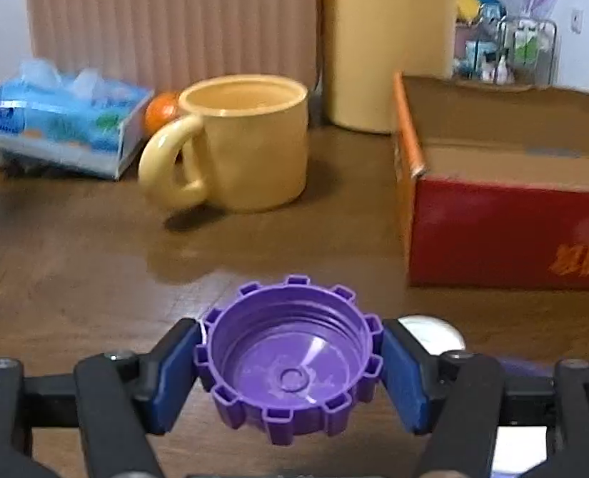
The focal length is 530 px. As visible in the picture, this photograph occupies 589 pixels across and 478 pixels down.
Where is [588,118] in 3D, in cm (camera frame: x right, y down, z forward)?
(29.0, -11.4, 45.9)

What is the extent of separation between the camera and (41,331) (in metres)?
0.277

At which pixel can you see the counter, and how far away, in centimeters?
[46, 282], 31.6 centimeters

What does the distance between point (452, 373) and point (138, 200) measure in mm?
347

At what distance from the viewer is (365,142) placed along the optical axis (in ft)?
1.682

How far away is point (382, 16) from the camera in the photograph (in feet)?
1.548

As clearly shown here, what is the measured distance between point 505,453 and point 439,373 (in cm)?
12.3

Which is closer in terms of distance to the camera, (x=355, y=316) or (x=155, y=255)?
(x=355, y=316)

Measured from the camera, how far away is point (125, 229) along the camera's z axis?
37.4 cm

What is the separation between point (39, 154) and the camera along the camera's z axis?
427mm

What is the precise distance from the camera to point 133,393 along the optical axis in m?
0.103

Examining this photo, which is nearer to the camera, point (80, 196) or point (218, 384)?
point (218, 384)

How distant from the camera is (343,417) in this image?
13.3cm

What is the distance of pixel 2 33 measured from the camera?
8.446 ft

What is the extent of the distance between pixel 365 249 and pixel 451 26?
0.296 metres

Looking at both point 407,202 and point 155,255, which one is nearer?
point 407,202

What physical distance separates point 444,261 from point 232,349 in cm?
18.0

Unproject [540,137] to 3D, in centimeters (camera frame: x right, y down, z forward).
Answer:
(24.1, -9.6, 47.7)

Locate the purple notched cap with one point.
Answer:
(288, 372)
